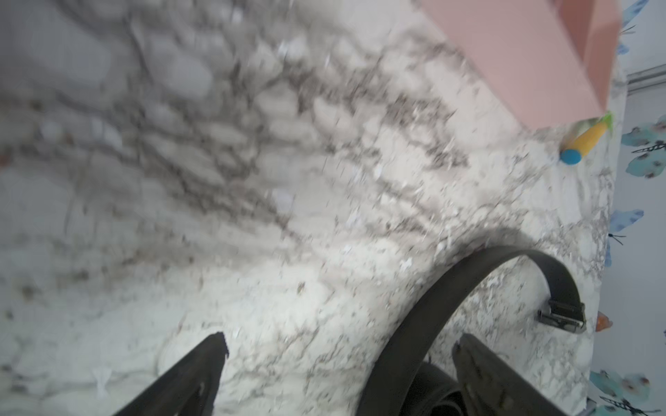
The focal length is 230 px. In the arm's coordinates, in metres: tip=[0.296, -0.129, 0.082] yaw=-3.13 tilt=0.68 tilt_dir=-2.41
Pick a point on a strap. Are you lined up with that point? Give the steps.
Strap: at (406, 350)
Where the gripper would land if lowered vertically: (281, 290)
Offset right in the image ≈ 0.096 m
Offset up in the image ≈ -0.058 m
Image right, in the arm's axes = (cos(yaw), sin(yaw)) = (cos(-3.13), sin(-3.13)) = (-1.000, -0.012)
Image up, in the arm's axes = (-sin(yaw), cos(yaw)) = (0.012, -1.000)
Move = offset right * image right + offset up * image up = 0.096 * (-1.000, -0.012) + (-0.058) * (0.012, -1.000) = (-0.097, 0.057) m
New position = tip + move = (0.296, -0.129) + (-0.097, 0.057) = (0.199, -0.072) m
Length of the move = sqrt((-0.097)^2 + 0.057^2) = 0.113 m
Lined up (within 0.02 m)? 0.113 >= 0.02, so no
